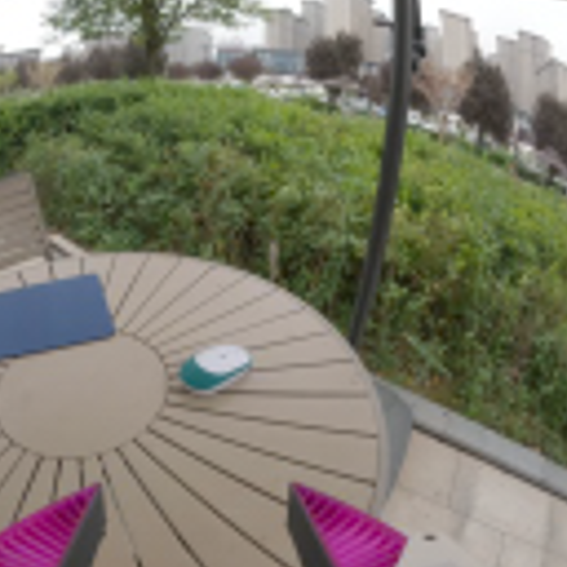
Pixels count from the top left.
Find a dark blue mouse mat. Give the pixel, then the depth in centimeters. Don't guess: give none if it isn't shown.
(42,316), 54 cm
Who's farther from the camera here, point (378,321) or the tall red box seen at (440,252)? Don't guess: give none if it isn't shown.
none
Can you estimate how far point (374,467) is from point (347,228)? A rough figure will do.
137 cm.
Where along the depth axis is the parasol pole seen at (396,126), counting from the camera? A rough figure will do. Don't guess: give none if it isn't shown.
82 cm.
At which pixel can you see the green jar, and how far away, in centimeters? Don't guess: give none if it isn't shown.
none
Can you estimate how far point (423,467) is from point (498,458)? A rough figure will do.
38 cm.
